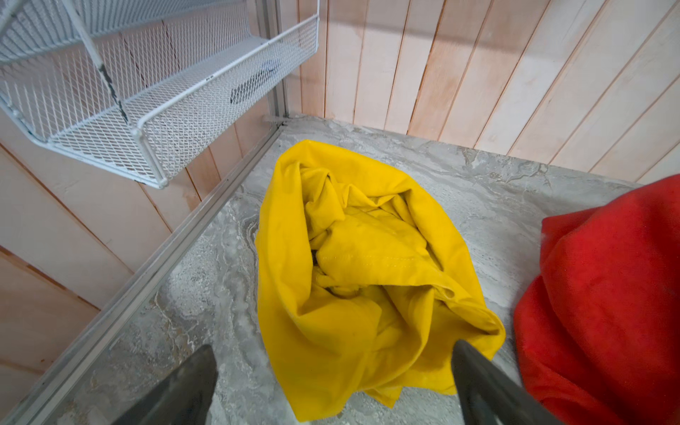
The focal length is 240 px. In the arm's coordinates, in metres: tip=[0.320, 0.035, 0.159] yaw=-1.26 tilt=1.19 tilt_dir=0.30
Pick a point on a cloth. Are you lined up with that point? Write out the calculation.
Cloth: pixel (334, 310)
Spot straight below the gripper: (325, 397)
Error right in the picture ≈ 0.005 m
Error up in the picture ≈ 0.045 m
Picture right, in the arm's axes = (cos(yaw), sin(yaw)) = (cos(-1.26), sin(-1.26)) = (0.306, -0.952)
Picture up, in the arm's axes = (-sin(yaw), cos(yaw)) = (0.952, 0.306)
Move = error right × picture right + error up × picture up = 0.005 × (0.306, -0.952) + 0.045 × (0.952, 0.306) = (0.044, 0.009) m
Target = tip + move = (0.320, 0.035) + (0.044, 0.009) = (0.364, 0.044) m
Distance to move = √(0.044² + 0.009²) = 0.045 m
Lined up (within 0.02 m)? 0.045 ≥ 0.02, so no
